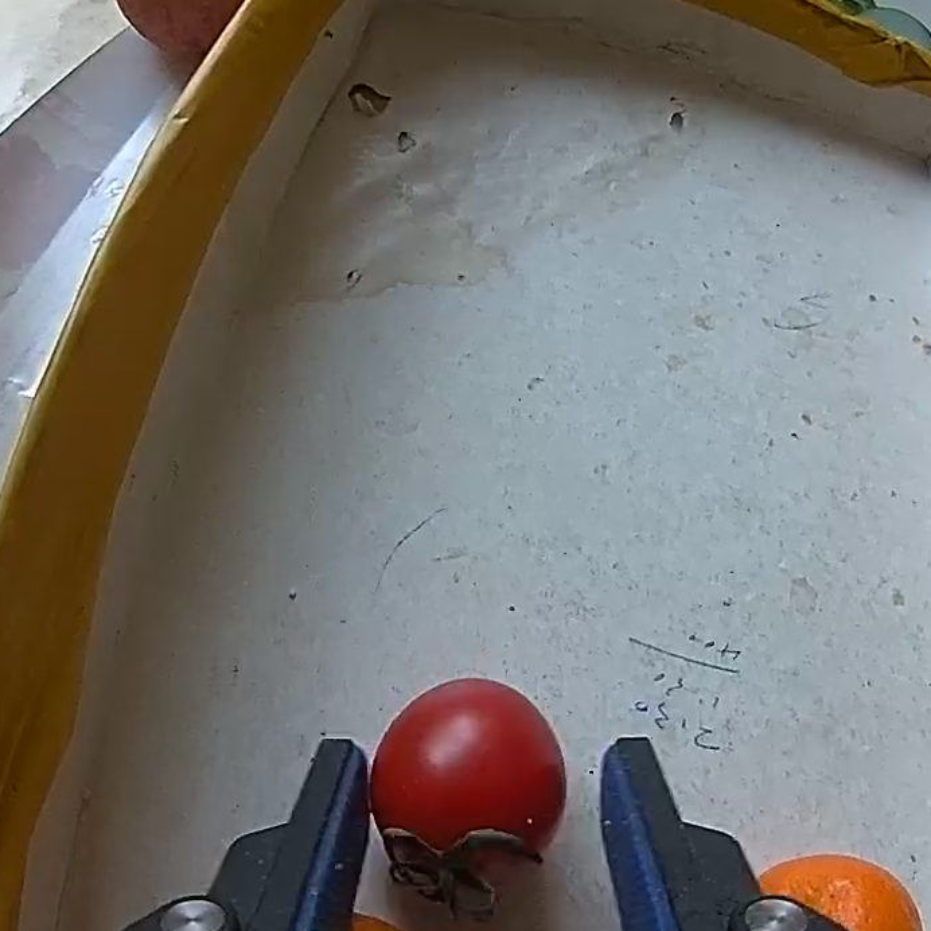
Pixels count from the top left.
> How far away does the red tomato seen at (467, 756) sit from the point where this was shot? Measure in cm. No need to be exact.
approx. 11 cm
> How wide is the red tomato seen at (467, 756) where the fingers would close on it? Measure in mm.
approx. 27 mm
